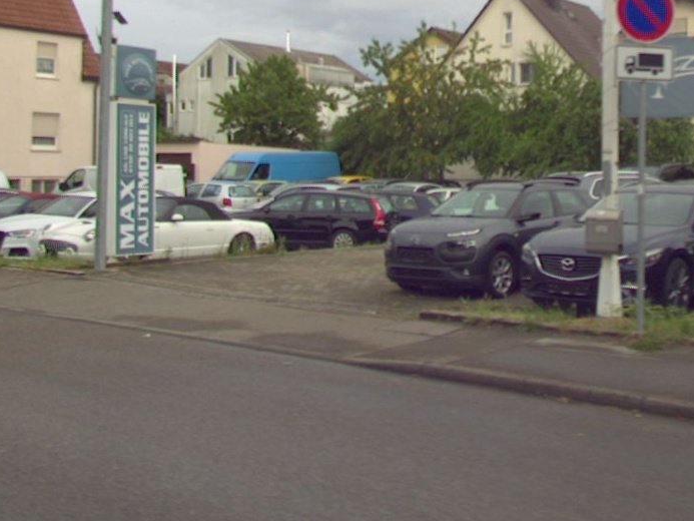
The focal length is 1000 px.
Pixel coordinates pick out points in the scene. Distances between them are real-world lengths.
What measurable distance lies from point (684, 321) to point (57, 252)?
37.9 ft

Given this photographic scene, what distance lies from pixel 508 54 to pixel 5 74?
799 inches

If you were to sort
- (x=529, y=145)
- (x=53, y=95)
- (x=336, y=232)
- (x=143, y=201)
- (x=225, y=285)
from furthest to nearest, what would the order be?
(x=53, y=95)
(x=529, y=145)
(x=336, y=232)
(x=143, y=201)
(x=225, y=285)

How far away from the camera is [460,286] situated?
12.7 meters

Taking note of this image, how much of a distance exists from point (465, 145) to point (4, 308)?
24529 mm

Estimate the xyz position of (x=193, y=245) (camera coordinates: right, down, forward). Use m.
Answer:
(-2.80, -0.30, 18.93)

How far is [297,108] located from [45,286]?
1613 inches

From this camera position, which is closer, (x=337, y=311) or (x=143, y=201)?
(x=337, y=311)

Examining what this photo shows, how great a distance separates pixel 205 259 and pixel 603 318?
1045 centimetres

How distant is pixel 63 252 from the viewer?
57.1ft

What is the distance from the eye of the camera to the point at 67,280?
15161 mm

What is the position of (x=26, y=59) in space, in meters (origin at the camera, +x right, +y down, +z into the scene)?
(-12.71, -7.84, 40.42)

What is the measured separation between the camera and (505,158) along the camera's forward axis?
33.9 m

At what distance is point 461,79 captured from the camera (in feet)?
142

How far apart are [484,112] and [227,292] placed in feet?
75.3

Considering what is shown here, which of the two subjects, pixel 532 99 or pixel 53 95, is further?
pixel 53 95

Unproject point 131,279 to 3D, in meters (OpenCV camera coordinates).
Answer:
(-3.24, 0.24, 15.69)

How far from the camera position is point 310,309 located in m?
12.4

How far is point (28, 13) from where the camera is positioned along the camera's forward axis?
140ft

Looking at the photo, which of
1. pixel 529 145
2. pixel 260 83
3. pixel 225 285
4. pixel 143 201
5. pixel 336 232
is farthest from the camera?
pixel 260 83

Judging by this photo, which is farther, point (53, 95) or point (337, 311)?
point (53, 95)

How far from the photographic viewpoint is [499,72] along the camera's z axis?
38809 millimetres

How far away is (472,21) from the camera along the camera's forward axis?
1662 inches
